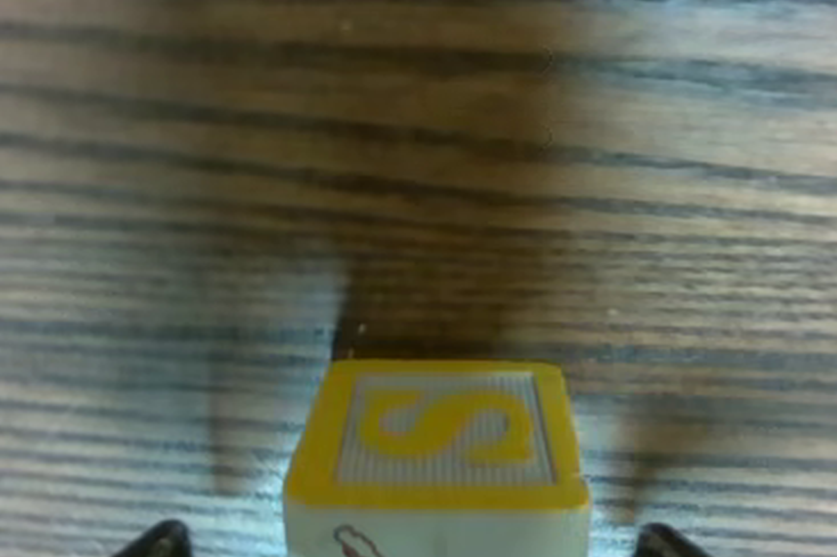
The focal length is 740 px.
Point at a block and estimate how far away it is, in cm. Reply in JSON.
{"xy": [439, 510], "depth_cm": 7.1}
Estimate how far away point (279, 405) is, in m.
0.100
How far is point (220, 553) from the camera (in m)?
0.110
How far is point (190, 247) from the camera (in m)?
0.092
